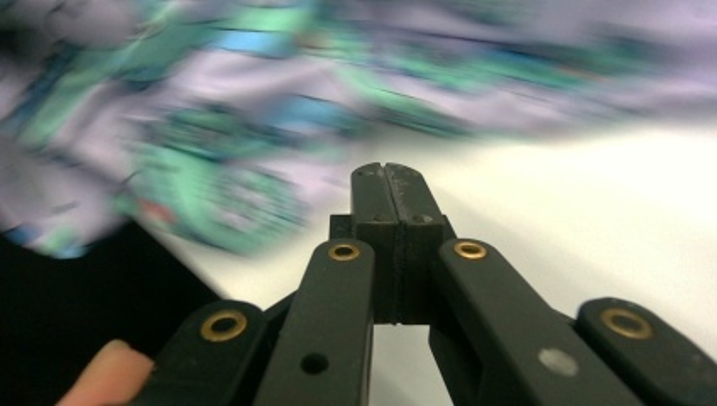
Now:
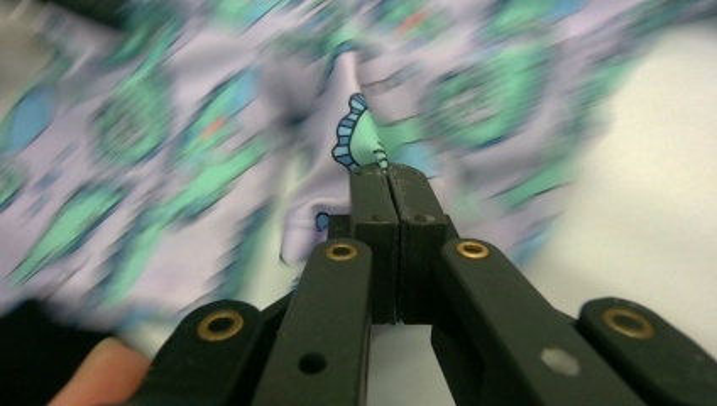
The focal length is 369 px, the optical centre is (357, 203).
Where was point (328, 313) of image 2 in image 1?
on the gripper
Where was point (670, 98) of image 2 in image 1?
out of view
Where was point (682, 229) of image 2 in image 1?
out of view
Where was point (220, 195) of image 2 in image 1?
hidden
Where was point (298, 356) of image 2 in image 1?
on the gripper
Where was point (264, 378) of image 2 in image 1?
on the gripper
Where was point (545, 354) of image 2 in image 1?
on the gripper
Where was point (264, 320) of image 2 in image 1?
on the gripper
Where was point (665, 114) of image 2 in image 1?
out of view
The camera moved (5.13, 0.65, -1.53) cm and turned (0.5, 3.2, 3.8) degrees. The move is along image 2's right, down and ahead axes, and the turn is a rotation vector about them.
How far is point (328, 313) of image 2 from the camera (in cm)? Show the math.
In image 1: it moves with the camera, so can't triangulate
Depth ≈ 5.8 cm
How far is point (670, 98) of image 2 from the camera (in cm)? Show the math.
In image 1: out of view, so can't triangulate
Depth ≈ 16.2 cm
